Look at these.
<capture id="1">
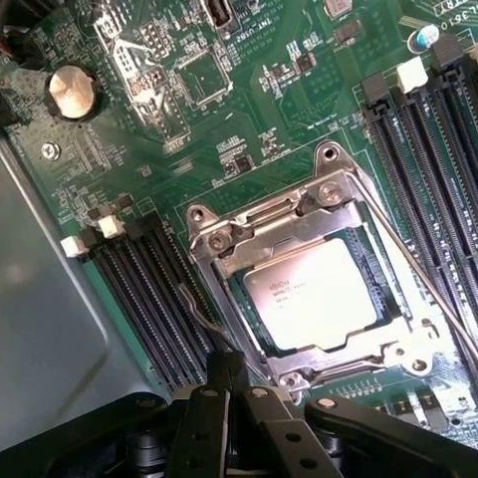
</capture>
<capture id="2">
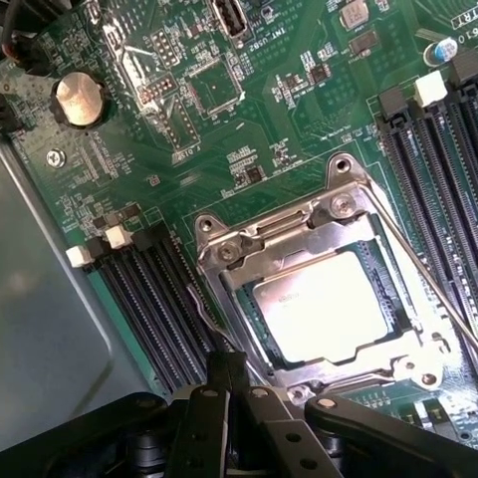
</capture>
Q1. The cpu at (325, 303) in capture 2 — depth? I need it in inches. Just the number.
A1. 6

